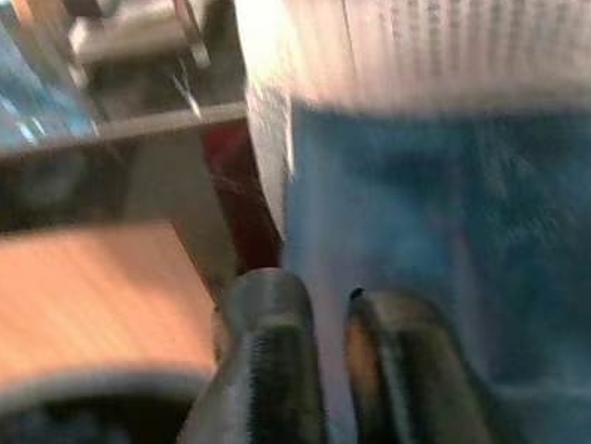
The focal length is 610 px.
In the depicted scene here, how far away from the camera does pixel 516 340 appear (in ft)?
1.215

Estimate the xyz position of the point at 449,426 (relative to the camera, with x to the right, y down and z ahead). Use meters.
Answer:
(0.016, 0.022, 0.063)

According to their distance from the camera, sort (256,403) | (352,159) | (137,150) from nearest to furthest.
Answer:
(256,403) < (352,159) < (137,150)

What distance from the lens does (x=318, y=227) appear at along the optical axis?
382 millimetres

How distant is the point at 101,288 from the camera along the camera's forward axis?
1.859 feet

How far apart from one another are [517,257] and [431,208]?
0.179ft

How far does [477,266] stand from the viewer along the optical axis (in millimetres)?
341

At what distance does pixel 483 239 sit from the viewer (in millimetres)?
329

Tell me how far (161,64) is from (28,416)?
305 mm

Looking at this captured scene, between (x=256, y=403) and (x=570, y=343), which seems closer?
(x=256, y=403)

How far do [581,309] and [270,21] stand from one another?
0.237 m

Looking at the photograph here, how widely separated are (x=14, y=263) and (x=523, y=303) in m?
0.444

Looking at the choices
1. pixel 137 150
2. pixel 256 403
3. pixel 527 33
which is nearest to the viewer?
pixel 256 403

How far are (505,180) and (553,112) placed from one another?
4.5 centimetres

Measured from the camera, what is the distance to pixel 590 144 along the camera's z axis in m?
0.278

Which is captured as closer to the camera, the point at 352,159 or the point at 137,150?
the point at 352,159

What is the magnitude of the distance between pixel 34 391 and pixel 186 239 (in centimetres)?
28.2

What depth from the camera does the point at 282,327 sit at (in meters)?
0.073

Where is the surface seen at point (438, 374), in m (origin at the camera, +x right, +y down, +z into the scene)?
(0.016, 0.017, 0.068)

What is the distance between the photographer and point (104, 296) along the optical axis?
574mm

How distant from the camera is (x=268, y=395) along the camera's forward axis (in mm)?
65

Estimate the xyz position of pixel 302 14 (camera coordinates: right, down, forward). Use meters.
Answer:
(0.002, -0.084, 0.245)

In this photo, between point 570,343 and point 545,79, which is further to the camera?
point 570,343
